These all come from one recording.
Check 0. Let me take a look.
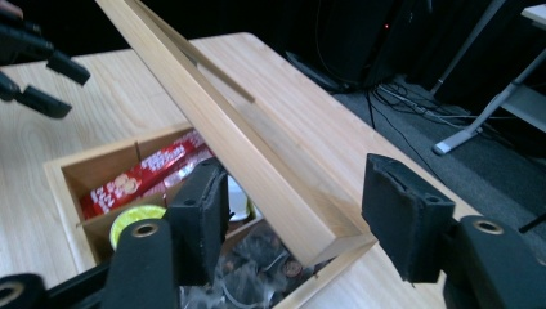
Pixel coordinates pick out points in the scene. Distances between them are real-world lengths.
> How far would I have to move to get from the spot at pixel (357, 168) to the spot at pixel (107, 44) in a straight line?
1.016 meters
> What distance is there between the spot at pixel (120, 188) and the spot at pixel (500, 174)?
1.928 meters
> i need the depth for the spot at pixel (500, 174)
1.562 meters
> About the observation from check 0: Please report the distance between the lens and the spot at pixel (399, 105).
1.868 meters
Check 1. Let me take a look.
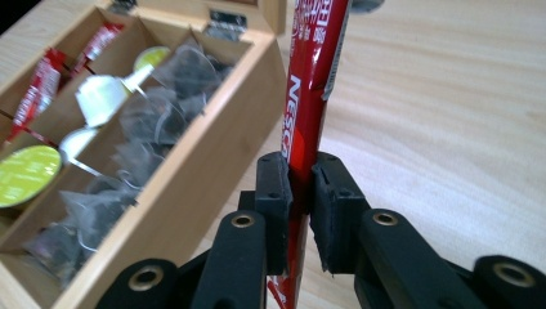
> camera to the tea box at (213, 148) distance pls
0.193 meters
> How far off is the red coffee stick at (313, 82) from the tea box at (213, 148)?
0.125 meters
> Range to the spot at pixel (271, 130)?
0.255 meters
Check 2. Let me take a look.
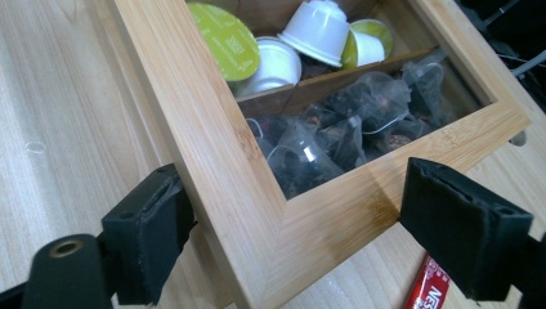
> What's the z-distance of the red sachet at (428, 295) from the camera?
0.199 meters
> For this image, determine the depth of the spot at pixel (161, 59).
0.084 meters
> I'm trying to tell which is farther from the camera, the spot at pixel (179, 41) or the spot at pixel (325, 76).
the spot at pixel (325, 76)
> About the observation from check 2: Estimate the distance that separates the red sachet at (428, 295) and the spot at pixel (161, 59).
0.227 meters
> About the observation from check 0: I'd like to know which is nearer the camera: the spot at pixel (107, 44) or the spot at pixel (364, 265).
the spot at pixel (364, 265)
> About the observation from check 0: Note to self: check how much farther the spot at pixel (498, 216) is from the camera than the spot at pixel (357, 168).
0.897 meters
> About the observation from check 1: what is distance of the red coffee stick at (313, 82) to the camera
0.080 meters
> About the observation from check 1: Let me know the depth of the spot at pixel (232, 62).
0.237 meters
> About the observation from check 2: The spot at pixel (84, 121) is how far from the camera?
0.179 meters
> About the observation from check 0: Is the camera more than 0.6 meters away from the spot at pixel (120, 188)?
no
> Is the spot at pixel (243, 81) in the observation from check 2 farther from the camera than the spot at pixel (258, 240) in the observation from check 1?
yes
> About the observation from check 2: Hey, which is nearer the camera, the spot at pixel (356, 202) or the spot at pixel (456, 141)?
the spot at pixel (356, 202)
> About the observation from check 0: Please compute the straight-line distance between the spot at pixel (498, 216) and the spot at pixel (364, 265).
1.419 meters
